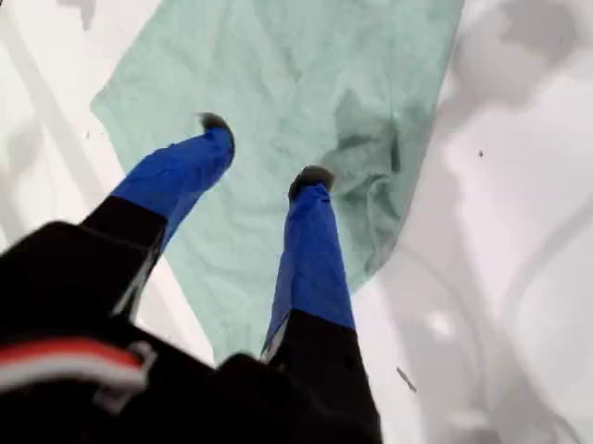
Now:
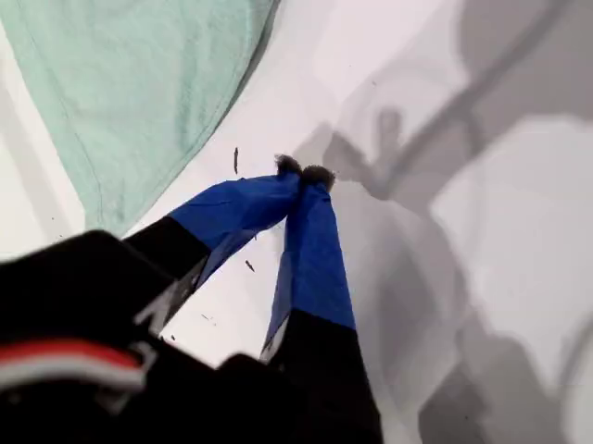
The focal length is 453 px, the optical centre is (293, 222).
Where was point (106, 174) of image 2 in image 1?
[233, 317]
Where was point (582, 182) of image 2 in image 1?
out of view
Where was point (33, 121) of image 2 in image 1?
[164, 264]
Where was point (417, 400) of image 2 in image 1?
out of view
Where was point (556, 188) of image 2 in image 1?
out of view
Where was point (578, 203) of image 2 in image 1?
out of view
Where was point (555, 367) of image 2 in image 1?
out of view
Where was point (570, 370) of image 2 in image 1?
out of view
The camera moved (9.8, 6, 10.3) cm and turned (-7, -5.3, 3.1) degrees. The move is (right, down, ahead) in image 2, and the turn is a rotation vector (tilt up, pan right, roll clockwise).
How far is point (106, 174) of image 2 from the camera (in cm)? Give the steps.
Same point in image 1: (233, 317)
Lens distortion: small
With the camera's turn undone = (233, 317) rotated by (7, 5.3, -3.1) degrees = (280, 262)
Parallax in x = 280 - 106 = 174 px
Pixels from centre = 280 - 293 = -13 px
Depth = (focal length * move right - pixels from centre * move ahead) / parallax = (453 * 9.8 - (-13) * 10.3) / 174 = (4439.4 - (-133.9)) / 174 = 4573.3 / 174 = 26.3 cm
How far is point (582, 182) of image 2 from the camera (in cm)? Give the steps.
Same point in image 1: out of view, so can't triangulate
Estimated depth ≈ 14.3 cm
